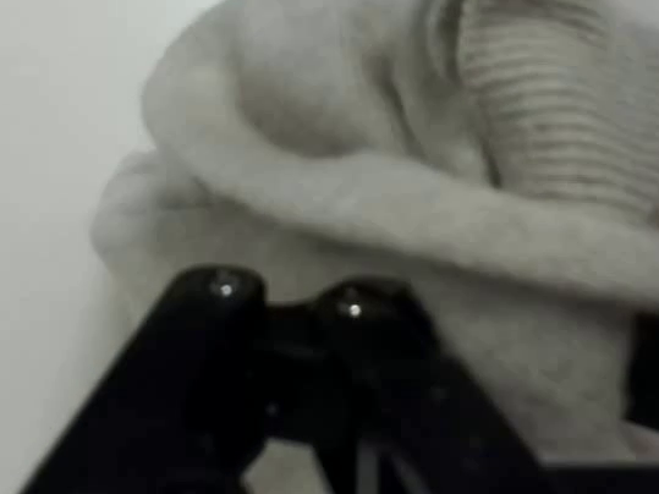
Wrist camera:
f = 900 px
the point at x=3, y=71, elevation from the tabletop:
0.0 cm
